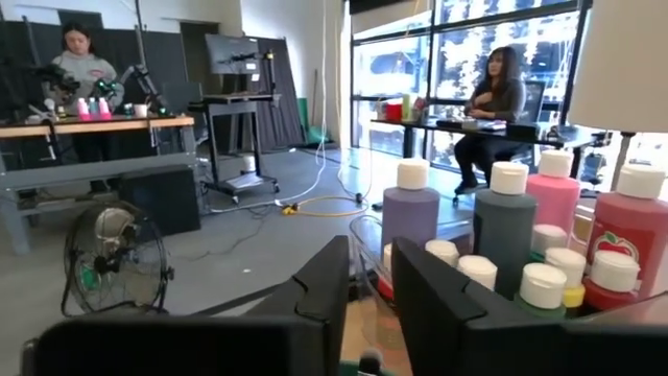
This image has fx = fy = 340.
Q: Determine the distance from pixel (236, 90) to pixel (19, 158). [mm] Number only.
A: 1651
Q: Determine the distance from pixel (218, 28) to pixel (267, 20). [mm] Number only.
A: 728
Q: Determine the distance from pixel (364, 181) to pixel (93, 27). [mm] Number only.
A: 3600
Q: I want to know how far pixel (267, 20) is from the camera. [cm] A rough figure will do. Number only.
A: 474
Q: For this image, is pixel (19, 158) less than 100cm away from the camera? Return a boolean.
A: False
